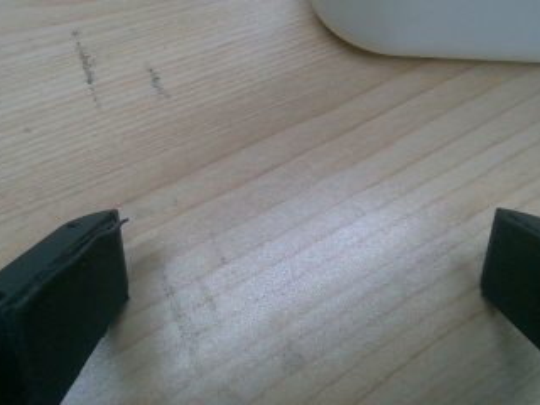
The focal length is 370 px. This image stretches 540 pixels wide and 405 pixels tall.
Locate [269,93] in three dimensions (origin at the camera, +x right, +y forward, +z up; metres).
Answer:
(0.000, 0.126, 0.037)

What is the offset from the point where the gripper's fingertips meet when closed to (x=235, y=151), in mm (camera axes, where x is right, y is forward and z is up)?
(-19, 2, 24)

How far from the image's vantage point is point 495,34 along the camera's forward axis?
14.0cm

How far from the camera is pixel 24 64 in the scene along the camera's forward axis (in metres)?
0.132

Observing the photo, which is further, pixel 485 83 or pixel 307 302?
pixel 485 83

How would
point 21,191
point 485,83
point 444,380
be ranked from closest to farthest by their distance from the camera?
1. point 444,380
2. point 21,191
3. point 485,83

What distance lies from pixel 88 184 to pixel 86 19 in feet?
0.250

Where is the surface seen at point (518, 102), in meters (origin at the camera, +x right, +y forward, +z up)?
(0.085, 0.125, 0.034)

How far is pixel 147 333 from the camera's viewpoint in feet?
0.300

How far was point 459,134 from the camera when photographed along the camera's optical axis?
11.9cm

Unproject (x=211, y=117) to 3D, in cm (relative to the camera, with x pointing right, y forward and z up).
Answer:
(-1.9, 12.2, 2.8)

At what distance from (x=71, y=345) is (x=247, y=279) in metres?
0.045

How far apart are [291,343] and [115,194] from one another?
66 millimetres

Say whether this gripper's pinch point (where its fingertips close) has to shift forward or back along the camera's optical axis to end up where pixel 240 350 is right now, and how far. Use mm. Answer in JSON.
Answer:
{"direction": "back", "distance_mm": 24}

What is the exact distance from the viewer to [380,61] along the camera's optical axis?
5.26 inches

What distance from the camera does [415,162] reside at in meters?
0.114

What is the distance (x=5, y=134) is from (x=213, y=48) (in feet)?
0.251

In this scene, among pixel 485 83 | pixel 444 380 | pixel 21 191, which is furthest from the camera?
pixel 485 83

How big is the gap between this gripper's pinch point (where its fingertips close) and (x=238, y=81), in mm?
56

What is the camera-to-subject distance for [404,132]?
119 millimetres

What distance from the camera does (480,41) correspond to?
13.8 cm

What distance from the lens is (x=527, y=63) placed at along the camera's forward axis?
0.134 m

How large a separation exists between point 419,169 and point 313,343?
0.202 feet

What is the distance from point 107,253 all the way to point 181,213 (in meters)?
0.033

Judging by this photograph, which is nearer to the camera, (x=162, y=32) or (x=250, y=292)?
(x=250, y=292)

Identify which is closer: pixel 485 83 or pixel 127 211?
pixel 127 211

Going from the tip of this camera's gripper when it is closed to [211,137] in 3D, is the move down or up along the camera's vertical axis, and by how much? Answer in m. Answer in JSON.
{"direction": "up", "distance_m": 0.028}
